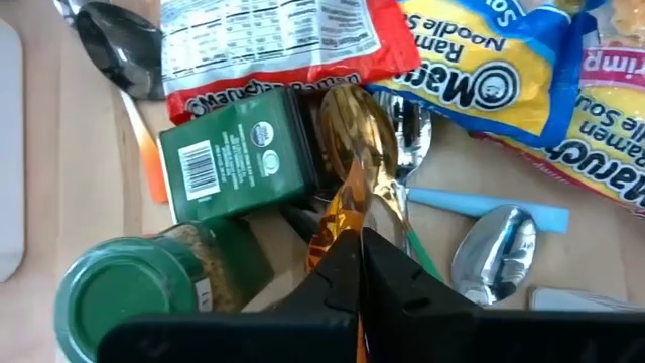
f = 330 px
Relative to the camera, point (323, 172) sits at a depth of 169 millimeters.
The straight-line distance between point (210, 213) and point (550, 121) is 174 millimeters.
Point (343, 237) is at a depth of 97 millimeters.
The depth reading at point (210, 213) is 170 millimeters.
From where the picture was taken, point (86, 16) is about 194 millimeters away.
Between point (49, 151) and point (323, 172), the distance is 190 millimeters.
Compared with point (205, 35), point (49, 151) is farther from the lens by 43 millimeters.
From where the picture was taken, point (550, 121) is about 153 millimeters away.
